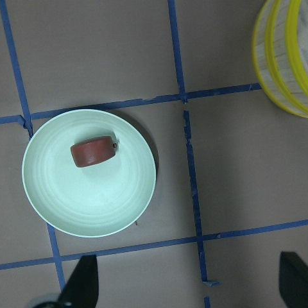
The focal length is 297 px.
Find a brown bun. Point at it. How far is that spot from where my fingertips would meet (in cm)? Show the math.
Where the fingertips would meet: at (186, 261), depth: about 16.0 cm
Brown bun: at (92, 152), depth: about 42.5 cm
Forward = object depth - fingertip depth = 42.5 - 16.0 = 26.5 cm
Right of the fingertips: about -11.4 cm
Down from the fingertips: about -6.0 cm
Distance = sqrt(forward^2 + right^2 + down^2) = sqrt(26.5^2 + (-11.4)^2 + (-6.0)^2) = 29.5 cm
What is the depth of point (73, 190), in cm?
47.6
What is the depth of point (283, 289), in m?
0.143
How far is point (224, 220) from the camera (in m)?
0.503
